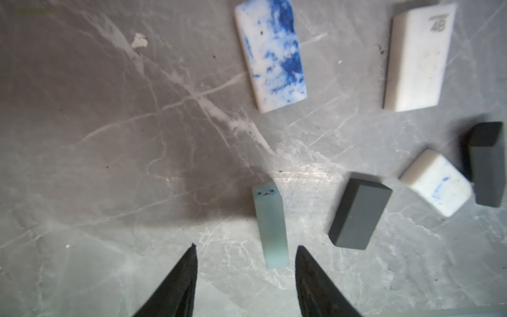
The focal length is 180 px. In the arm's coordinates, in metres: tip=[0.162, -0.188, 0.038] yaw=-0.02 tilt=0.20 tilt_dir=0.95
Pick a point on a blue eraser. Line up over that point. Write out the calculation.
Blue eraser: pixel (264, 18)
Spot straight below the gripper: (243, 223)
Error right in the picture ≈ 0.009 m
Error up in the picture ≈ 0.106 m
Picture right, in the arm's axes = (cos(yaw), sin(yaw)) = (cos(-0.02), sin(-0.02)) = (1.000, -0.020)
Picture up, in the arm's axes = (-sin(yaw), cos(yaw)) = (0.020, 1.000)
Move = error right × picture right + error up × picture up = 0.009 × (1.000, -0.020) + 0.106 × (0.020, 1.000) = (0.011, 0.106) m
Goal = tip + move = (0.162, -0.188) + (0.011, 0.106) = (0.173, -0.082) m
Length of the move = √(0.011² + 0.106²) = 0.107 m
Lined up already (within 0.02 m)? 0.107 ≥ 0.02, so no
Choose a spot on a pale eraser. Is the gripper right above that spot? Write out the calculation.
Pale eraser: pixel (421, 34)
Spot straight below the gripper: (243, 223)
Error right in the picture ≈ 0.084 m
Error up in the picture ≈ 0.103 m
Picture right, in the arm's axes = (cos(yaw), sin(yaw)) = (cos(-0.02), sin(-0.02)) = (1.000, -0.020)
Picture up, in the arm's axes = (-sin(yaw), cos(yaw)) = (0.020, 1.000)
Move = error right × picture right + error up × picture up = 0.084 × (1.000, -0.020) + 0.103 × (0.020, 1.000) = (0.086, 0.101) m
Goal = tip + move = (0.162, -0.188) + (0.086, 0.101) = (0.248, -0.087) m
Length of the move = √(0.086² + 0.101²) = 0.133 m
Lined up (within 0.02 m)? 0.133 ≥ 0.02, so no
